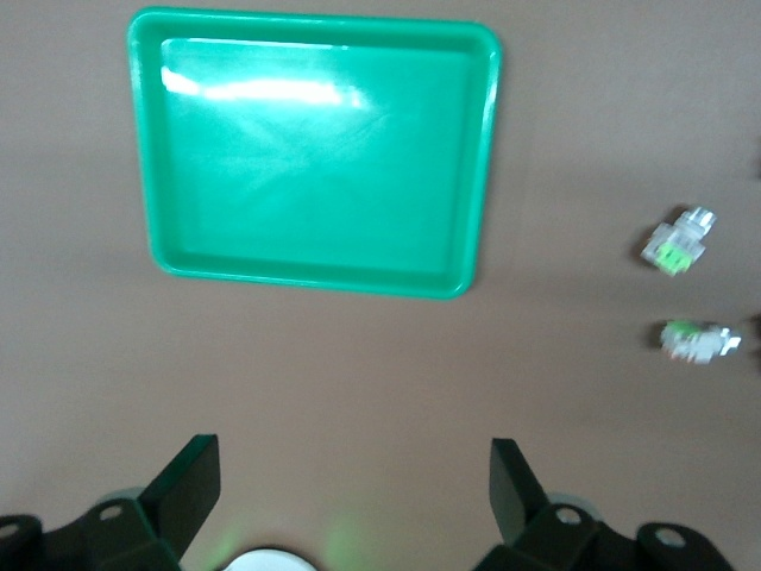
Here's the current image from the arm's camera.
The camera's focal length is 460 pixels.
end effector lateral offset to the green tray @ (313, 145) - 6.1cm to the left
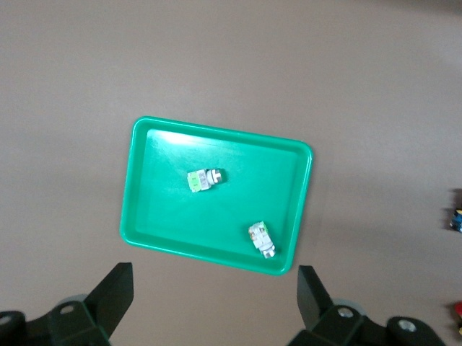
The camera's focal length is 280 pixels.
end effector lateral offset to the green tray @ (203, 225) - 5.0cm to the left
